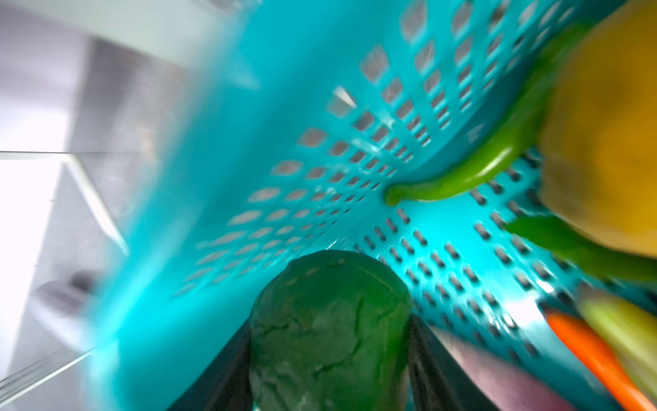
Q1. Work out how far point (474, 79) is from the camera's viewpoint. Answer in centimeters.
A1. Roughly 8.6 cm

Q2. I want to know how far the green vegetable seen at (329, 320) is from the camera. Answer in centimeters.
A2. Roughly 7.3 cm

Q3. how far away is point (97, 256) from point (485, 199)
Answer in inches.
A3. Roughly 16.3 in

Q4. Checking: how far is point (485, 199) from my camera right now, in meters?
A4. Roughly 0.121 m

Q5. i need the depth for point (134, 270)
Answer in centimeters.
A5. Roughly 6.8 cm

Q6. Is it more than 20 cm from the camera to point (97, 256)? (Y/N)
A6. Y

